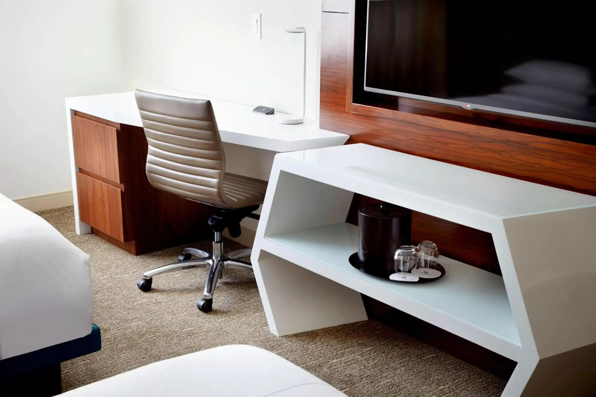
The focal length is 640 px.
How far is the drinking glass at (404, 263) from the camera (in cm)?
194.5
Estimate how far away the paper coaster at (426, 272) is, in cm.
194.4
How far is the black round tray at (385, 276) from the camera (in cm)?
199.8
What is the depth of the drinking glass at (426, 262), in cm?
197.2
